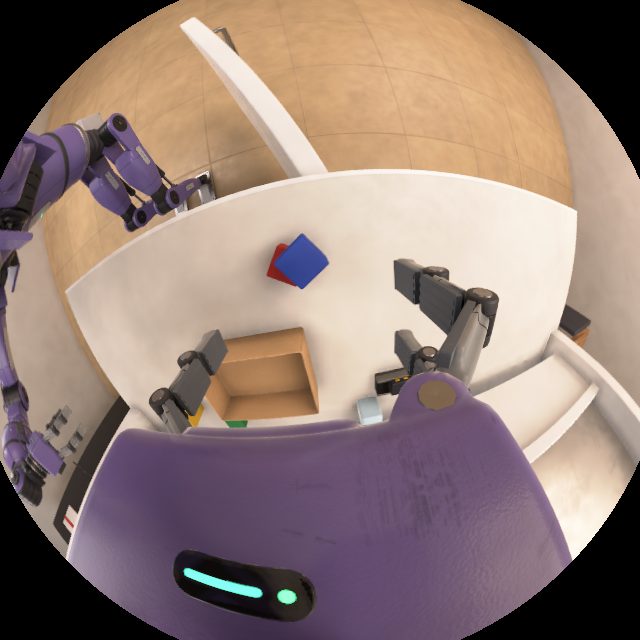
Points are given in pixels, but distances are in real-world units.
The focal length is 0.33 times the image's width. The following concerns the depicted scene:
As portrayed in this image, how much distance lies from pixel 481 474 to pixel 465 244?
0.44 metres

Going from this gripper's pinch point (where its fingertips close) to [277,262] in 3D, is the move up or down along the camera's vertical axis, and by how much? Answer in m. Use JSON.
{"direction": "up", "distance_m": 0.074}

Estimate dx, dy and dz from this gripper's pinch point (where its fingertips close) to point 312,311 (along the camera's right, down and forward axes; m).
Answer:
(-0.004, -0.019, 0.229)

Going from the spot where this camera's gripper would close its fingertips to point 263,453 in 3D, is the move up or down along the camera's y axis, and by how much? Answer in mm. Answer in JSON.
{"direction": "down", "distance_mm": 17}

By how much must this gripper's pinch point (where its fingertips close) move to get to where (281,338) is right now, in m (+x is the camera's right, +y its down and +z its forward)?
(-0.057, 0.028, 0.212)

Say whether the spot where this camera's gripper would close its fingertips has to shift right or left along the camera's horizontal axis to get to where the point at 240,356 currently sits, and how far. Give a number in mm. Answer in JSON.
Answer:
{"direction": "left", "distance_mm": 122}

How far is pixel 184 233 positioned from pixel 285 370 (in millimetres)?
334

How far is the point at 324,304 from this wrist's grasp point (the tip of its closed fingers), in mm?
227

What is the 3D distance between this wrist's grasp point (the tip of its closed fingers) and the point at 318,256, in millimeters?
126

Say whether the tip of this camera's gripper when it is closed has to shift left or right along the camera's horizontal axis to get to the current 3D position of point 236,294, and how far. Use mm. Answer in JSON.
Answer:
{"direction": "left", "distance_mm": 138}

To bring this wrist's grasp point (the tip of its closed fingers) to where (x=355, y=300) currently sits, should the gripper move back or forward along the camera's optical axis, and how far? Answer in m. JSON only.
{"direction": "forward", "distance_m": 0.224}

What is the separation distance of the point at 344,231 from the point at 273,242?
11.5cm

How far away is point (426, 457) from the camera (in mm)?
22

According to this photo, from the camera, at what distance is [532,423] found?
0.30m

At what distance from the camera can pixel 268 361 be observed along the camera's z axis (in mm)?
417

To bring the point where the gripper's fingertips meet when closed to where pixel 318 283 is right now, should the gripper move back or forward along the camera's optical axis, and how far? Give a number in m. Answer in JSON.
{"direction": "forward", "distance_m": 0.206}

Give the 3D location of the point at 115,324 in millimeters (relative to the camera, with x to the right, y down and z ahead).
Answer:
(-524, 12, 358)

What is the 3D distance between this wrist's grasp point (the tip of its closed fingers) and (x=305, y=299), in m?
0.22

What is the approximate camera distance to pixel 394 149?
3.021ft

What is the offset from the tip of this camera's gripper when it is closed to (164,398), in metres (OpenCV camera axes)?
(-0.068, 0.035, -0.066)
